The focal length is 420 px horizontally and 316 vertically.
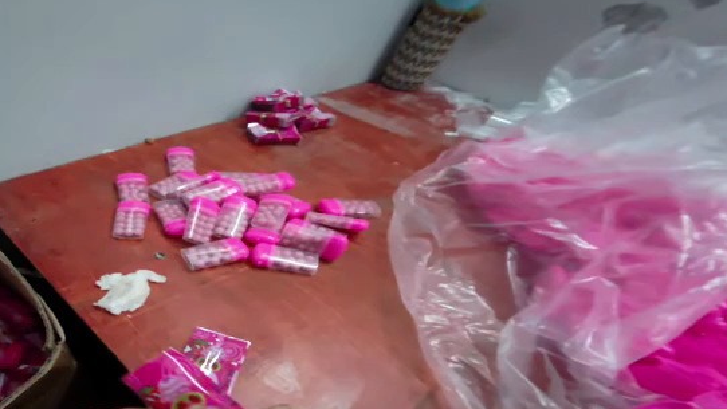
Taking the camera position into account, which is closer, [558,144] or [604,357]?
[604,357]

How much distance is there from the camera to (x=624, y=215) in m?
0.581

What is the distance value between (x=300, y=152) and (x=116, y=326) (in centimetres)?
46.3

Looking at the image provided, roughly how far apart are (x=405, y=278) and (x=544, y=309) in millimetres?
117

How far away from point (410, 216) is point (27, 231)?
0.452 m

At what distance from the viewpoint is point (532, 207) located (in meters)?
0.622

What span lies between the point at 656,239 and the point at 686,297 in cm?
14.8

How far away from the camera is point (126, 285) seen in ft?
1.150

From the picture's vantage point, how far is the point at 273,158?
0.662 meters

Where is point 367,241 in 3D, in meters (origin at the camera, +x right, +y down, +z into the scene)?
(0.006, 0.057, 0.548)

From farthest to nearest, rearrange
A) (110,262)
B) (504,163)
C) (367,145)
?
(367,145)
(504,163)
(110,262)

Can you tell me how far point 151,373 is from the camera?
0.203 meters

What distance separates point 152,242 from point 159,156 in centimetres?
21.2

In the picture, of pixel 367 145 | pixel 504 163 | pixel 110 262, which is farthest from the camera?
pixel 367 145

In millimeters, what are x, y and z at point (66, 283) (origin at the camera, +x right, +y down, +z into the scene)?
(-271, 90, 333)

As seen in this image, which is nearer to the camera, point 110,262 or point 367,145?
point 110,262

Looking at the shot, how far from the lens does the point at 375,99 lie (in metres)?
0.926

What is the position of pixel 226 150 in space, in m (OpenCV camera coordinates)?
(-0.190, -0.113, 0.636)

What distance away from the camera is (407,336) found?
0.437 meters

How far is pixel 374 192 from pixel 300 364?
36.0cm

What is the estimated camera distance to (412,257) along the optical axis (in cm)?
51.6

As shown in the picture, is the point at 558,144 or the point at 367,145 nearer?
the point at 558,144

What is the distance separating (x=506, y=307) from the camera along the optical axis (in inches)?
19.79
